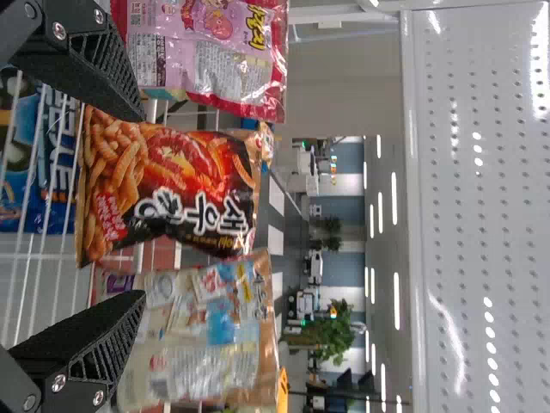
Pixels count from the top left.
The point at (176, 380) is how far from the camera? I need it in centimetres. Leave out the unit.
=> 32.3
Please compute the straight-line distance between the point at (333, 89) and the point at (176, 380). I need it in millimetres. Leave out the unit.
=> 1725
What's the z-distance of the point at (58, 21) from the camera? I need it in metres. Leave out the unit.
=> 0.094
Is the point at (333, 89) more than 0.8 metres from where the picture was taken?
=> Yes.
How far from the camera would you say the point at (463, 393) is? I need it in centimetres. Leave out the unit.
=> 35.7
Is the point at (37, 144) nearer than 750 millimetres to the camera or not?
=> Yes.
